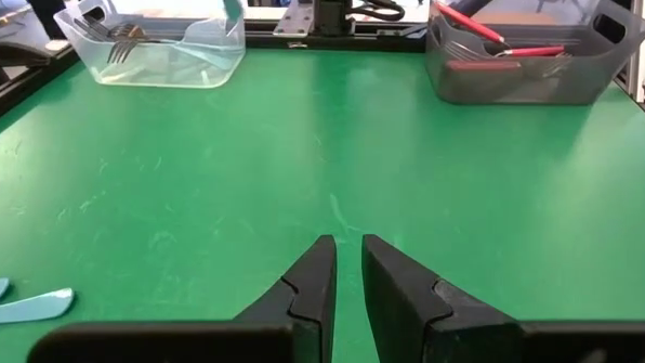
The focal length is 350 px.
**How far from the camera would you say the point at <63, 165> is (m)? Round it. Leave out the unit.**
0.33

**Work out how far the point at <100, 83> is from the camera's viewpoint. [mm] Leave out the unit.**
451

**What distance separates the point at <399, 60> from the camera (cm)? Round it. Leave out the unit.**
49

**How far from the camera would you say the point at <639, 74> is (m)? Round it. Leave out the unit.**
0.41

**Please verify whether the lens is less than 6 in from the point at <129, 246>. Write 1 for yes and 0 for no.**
0

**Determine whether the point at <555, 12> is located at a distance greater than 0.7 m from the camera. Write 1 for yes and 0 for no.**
0

